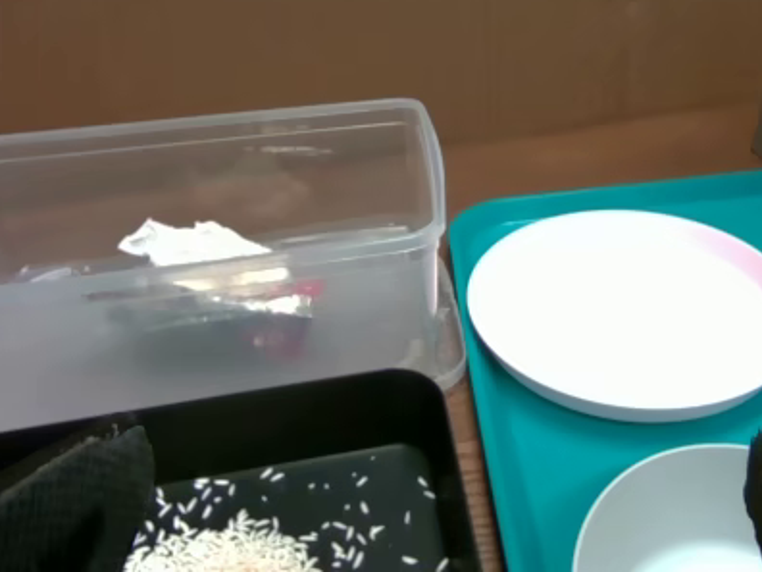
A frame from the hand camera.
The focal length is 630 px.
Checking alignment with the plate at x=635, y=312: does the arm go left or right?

right

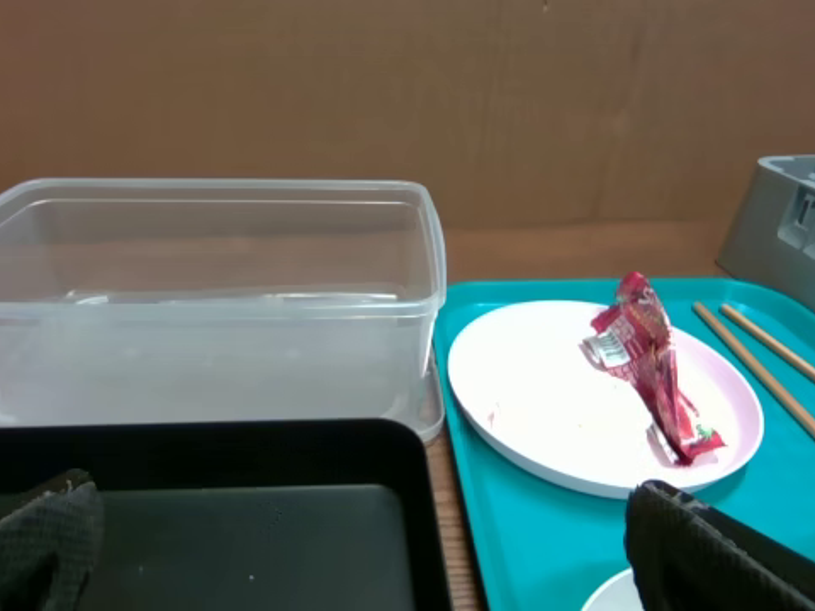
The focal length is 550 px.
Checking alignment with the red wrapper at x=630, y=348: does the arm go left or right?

right

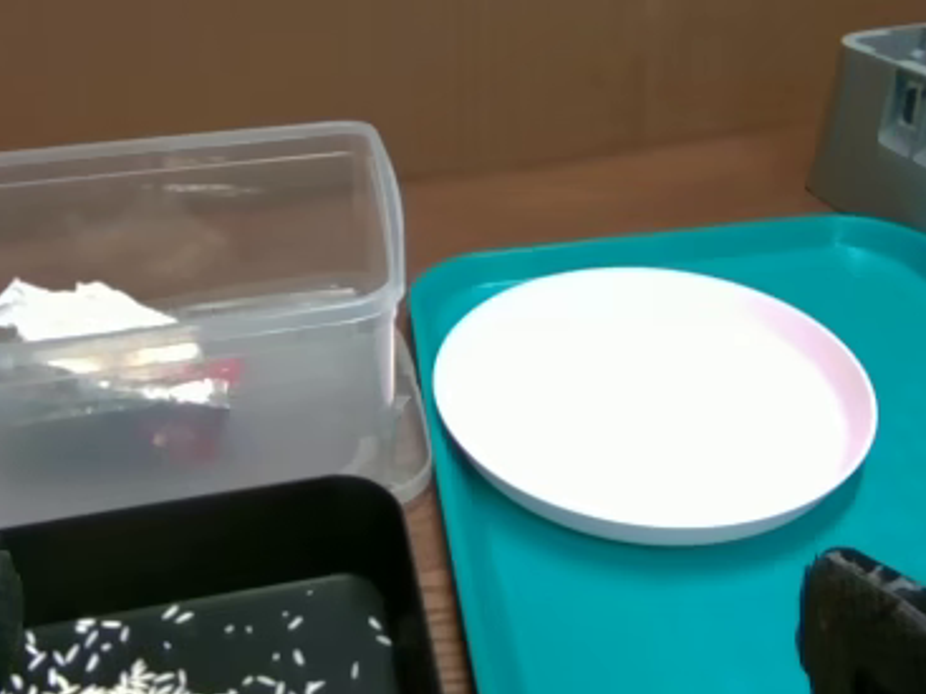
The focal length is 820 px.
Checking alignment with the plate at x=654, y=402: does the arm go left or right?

right

